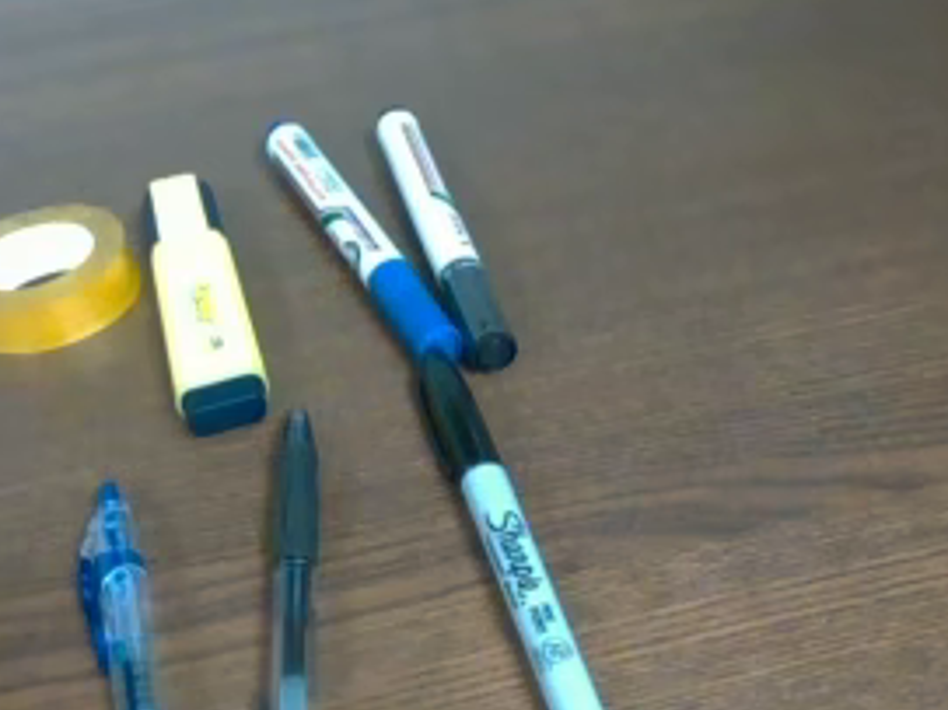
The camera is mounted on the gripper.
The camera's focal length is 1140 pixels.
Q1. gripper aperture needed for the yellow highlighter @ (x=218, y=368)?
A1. ~0.026 metres

